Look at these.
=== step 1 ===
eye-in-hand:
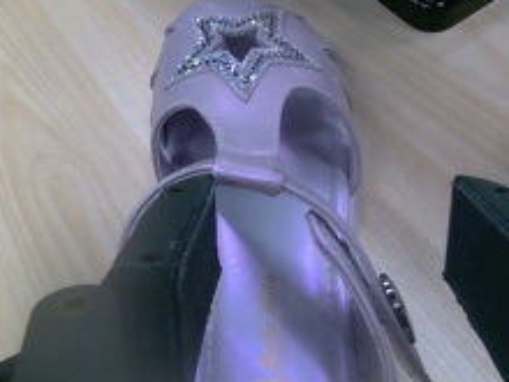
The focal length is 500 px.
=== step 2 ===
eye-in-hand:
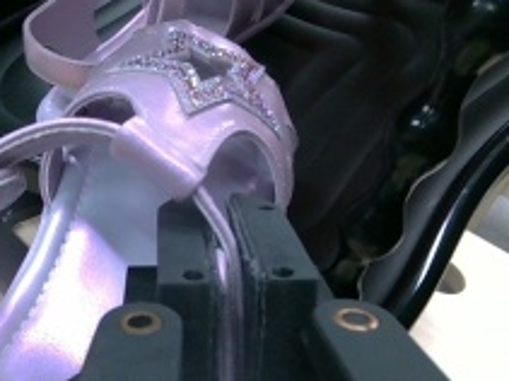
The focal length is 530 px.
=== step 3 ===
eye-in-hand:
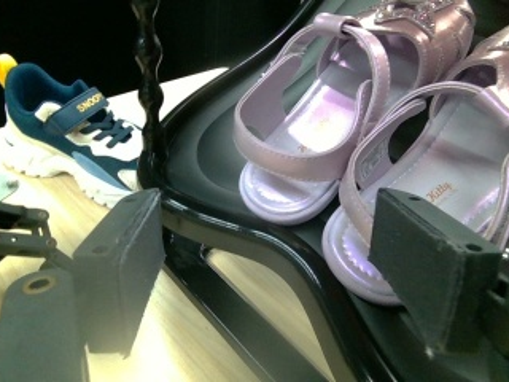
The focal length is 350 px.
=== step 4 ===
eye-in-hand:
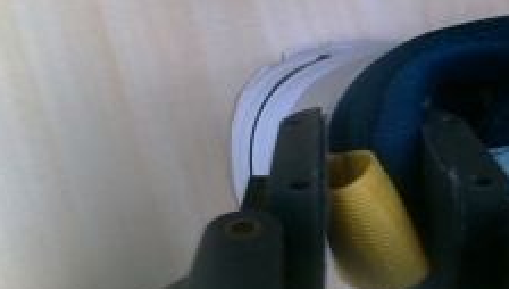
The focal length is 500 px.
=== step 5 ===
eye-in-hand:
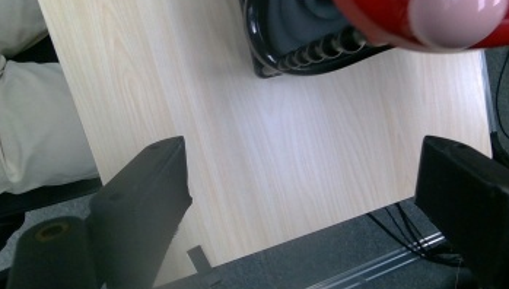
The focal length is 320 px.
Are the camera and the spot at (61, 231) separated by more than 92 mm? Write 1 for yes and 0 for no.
0

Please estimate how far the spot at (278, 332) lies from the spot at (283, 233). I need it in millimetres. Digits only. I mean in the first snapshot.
29

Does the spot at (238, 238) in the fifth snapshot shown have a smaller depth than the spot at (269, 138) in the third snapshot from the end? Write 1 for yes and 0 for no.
0

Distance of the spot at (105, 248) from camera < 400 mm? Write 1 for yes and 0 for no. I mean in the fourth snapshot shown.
1

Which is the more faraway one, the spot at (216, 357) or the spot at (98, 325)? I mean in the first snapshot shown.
spot at (216, 357)

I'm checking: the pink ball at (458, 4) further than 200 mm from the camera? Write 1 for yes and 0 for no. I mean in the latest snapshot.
0

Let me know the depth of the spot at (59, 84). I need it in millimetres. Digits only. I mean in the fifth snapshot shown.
501

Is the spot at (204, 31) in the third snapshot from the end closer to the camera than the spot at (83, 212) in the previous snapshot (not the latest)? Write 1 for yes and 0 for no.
0

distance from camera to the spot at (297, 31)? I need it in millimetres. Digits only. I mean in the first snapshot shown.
169

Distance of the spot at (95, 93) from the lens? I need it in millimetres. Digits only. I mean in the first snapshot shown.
224

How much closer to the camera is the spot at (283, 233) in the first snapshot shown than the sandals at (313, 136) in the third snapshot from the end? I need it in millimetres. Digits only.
49

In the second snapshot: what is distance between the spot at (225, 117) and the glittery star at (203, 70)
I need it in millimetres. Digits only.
19

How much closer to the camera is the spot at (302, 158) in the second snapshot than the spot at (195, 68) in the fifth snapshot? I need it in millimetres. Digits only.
174

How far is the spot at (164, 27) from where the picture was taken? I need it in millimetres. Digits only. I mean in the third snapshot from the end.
1448

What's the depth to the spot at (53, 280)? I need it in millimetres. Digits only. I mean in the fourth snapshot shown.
187

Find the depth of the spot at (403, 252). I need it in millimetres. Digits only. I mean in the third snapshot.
86

